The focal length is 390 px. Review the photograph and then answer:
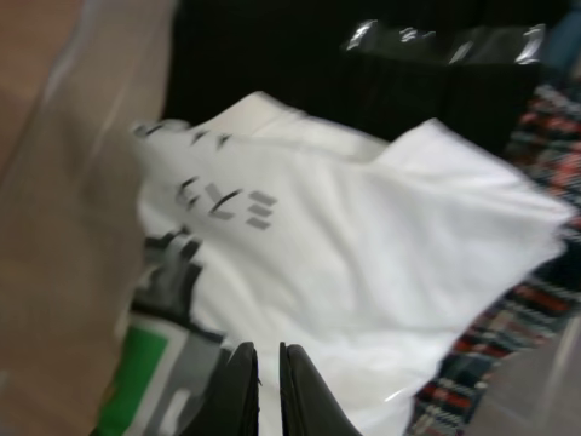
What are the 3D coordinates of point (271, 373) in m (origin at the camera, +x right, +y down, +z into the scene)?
(-0.008, 0.066, 0.166)

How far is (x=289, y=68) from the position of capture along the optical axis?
0.579 ft

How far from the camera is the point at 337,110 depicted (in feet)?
0.55

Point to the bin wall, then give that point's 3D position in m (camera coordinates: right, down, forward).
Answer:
(27, 230), at (-0.224, 0.011, 0.324)

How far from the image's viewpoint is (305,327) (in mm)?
164

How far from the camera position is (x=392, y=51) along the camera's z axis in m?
0.16

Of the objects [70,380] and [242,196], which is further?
[70,380]

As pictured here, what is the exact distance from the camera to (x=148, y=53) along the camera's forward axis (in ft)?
1.10

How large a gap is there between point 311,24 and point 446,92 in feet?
0.22

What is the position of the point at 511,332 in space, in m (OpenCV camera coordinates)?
(0.102, 0.053, 0.184)

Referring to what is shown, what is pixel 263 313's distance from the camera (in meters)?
0.17

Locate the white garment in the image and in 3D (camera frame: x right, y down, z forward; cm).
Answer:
(379, 242), at (3.4, 0.9, 15.2)

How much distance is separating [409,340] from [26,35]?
0.42 m

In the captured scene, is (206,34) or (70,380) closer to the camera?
(206,34)

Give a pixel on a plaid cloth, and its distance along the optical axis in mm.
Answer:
(571,158), 169 mm

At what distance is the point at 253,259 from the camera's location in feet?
0.54

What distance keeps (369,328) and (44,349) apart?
279 mm

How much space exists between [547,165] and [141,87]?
0.985 feet

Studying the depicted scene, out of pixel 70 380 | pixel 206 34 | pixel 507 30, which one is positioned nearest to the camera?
pixel 507 30

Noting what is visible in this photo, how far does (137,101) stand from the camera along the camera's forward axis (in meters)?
0.33
